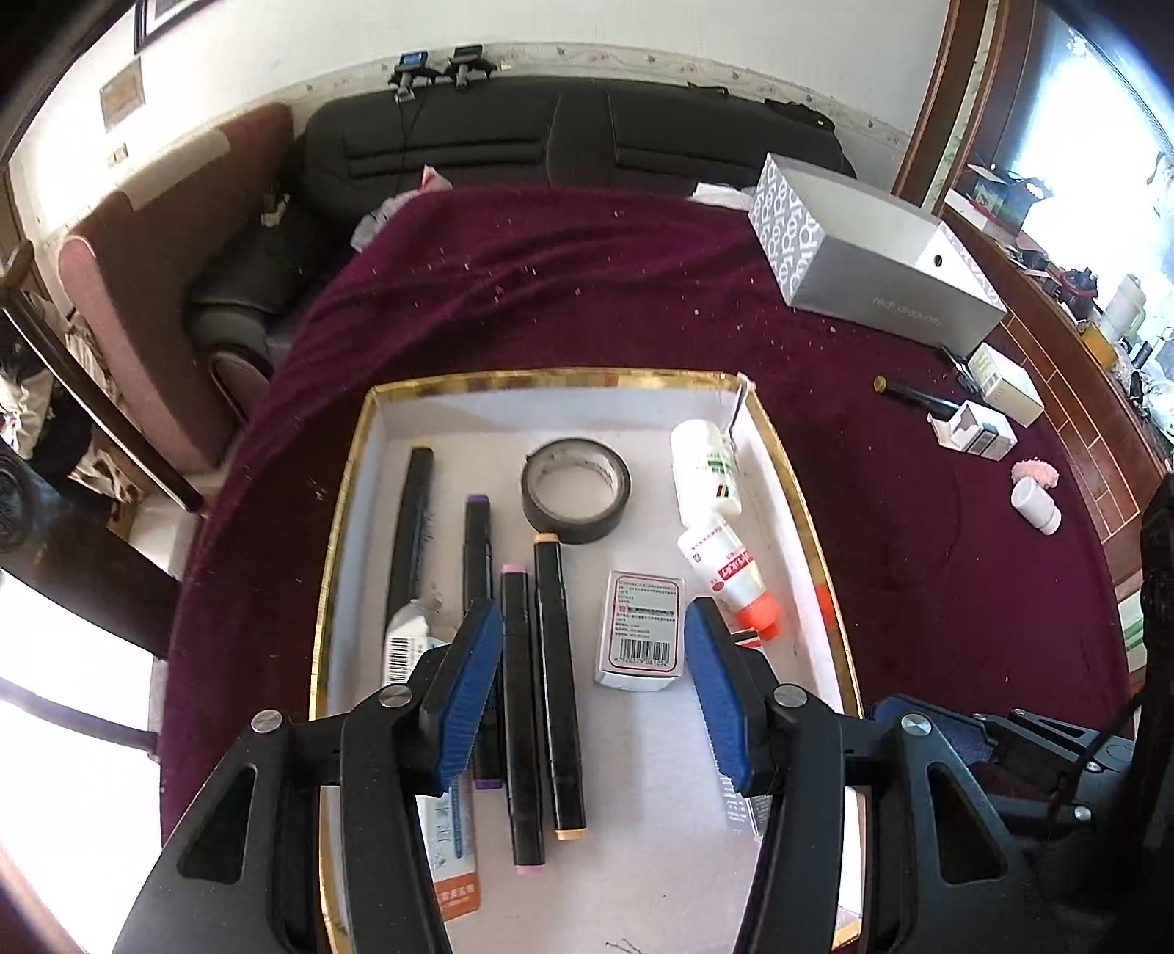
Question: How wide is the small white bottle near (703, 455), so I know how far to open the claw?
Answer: 1.3 in

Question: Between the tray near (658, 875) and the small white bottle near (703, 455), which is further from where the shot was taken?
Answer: The small white bottle

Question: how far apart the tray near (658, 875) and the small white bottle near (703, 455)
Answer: 8.3 in

